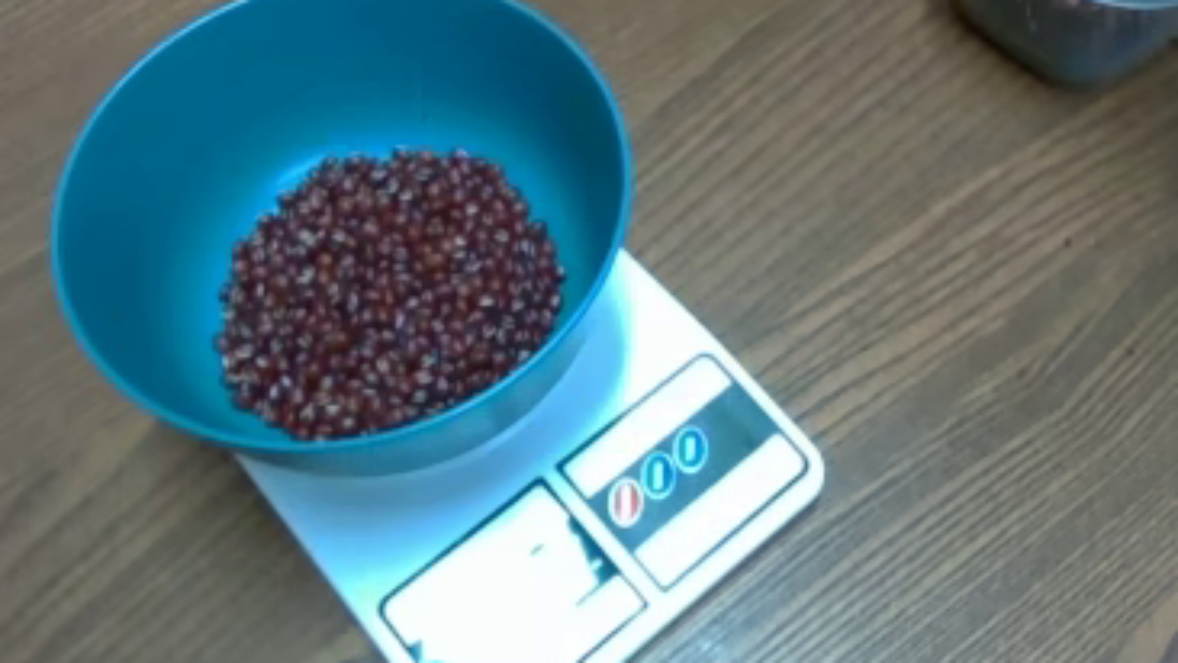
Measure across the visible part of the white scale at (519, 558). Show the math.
Physical span ≈ 15.1 cm
Edge pixels: (358, 621), (721, 349)
Span in pixels = √((721 - 358)² + (621 - 349)²) = 454 px
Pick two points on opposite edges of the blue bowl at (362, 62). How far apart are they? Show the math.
Physical span ≈ 15.8 cm
Edge pixels: (102, 107), (579, 316)
Span in pixels = √((579 - 102)² + (316 - 107)²) = 521 px
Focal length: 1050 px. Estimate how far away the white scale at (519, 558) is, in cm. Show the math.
Depth = focal length · physical span / span in pixels = 1050 · 15.1 / 454 = 34.9 cm
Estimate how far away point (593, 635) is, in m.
0.331
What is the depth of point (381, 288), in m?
0.347
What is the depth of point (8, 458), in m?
0.379
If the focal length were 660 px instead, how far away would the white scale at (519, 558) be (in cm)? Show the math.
Depth = focal length · physical span / span in pixels = 660 · 15.1 / 454 = 22.0 cm
